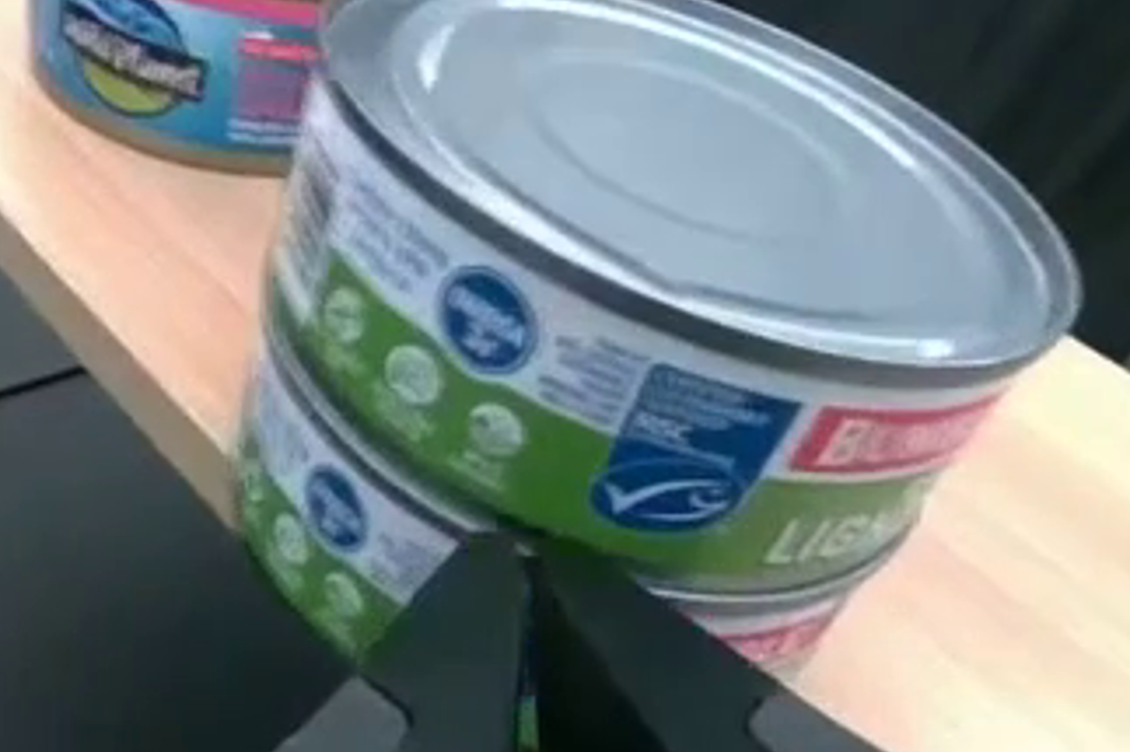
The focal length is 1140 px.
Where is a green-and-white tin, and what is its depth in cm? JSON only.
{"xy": [673, 288], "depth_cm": 10.4}
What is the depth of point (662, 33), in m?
0.153
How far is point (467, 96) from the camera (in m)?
0.125
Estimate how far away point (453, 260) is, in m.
0.108
